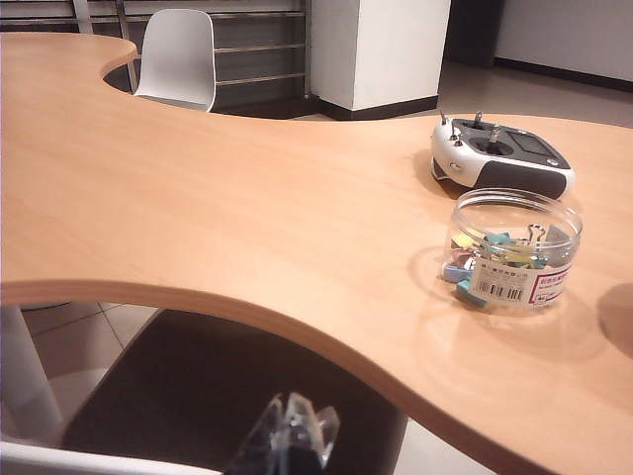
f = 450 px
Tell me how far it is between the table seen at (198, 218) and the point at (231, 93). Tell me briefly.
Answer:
About 10.5 ft.
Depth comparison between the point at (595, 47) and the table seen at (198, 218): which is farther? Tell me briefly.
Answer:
The point at (595, 47), by depth.
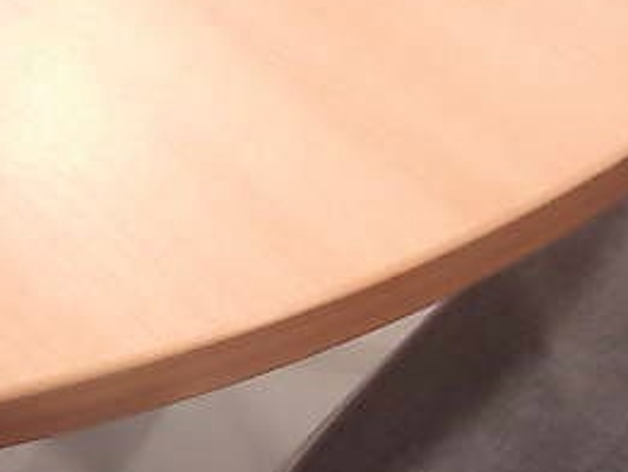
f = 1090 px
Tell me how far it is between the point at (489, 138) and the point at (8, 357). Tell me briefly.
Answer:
About 0.4 ft.
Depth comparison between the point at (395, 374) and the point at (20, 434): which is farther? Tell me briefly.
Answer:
The point at (395, 374), by depth.
